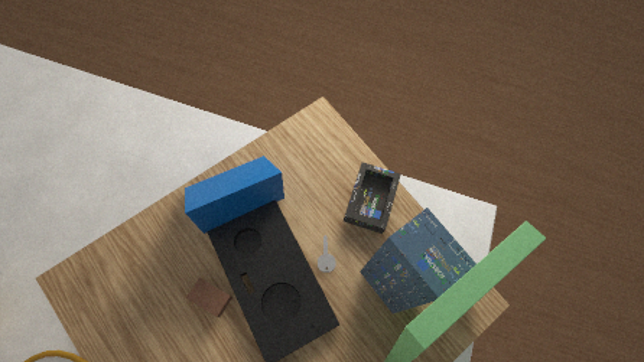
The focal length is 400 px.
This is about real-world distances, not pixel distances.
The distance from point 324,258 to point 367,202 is 9.8 cm.
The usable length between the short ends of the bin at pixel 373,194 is 6.6 cm.
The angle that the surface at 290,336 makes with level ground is 0 deg.
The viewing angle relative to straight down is 22 deg.
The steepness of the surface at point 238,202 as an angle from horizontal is 90 deg.
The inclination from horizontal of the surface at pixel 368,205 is 0 deg.
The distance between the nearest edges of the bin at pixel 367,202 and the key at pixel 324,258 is 3.1 cm.
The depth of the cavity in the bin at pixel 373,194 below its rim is 1.7 cm.
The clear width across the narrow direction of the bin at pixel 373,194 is 3.9 cm.
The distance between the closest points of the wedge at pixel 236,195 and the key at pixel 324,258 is 7.6 cm.
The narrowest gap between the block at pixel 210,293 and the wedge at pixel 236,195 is 5.9 cm.
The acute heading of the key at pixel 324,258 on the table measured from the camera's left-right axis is 88 deg.
